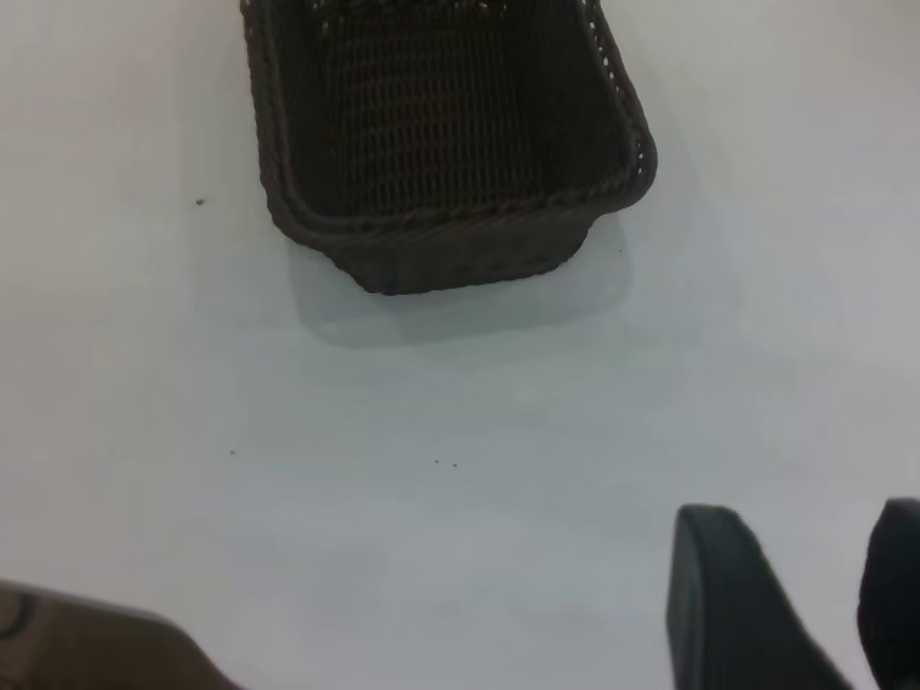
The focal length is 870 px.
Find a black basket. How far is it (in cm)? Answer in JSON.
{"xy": [449, 143], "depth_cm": 56.7}
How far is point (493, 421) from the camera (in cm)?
47.9
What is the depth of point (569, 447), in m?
0.472
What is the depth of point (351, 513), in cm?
45.1
